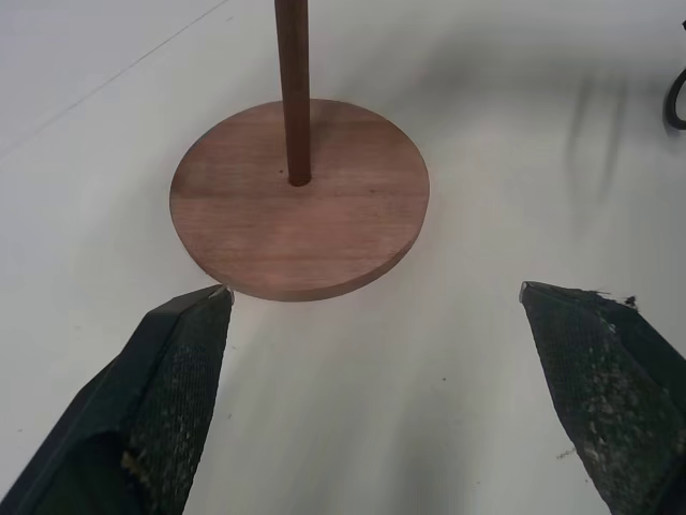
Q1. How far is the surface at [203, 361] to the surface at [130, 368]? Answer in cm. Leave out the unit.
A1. 2.0

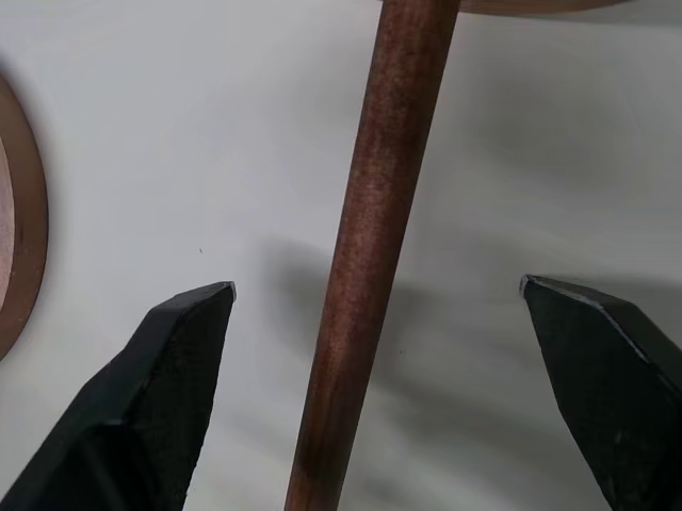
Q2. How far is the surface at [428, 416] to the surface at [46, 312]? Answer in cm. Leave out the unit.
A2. 14.0

